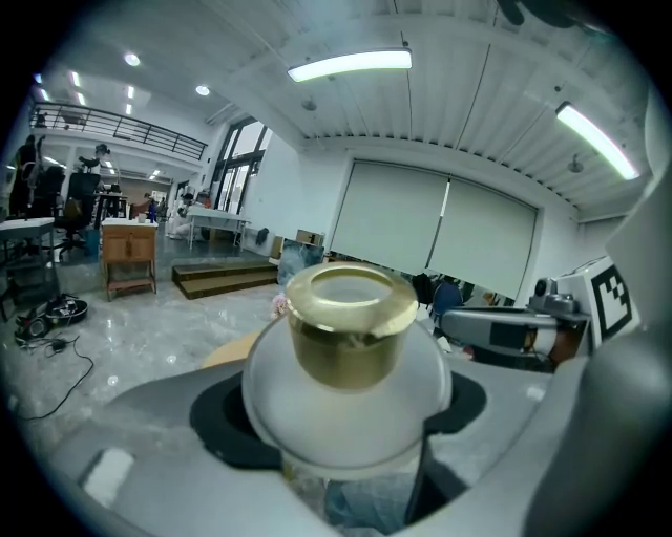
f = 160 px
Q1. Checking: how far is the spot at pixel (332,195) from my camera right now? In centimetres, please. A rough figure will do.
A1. 253

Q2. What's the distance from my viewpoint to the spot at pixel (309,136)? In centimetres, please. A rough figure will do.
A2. 245

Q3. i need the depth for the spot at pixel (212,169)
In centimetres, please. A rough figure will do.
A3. 443

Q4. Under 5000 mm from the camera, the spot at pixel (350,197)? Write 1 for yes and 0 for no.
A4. 1

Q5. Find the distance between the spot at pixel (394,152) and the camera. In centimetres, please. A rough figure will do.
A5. 202

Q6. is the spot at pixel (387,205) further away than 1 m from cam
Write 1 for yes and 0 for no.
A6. 1

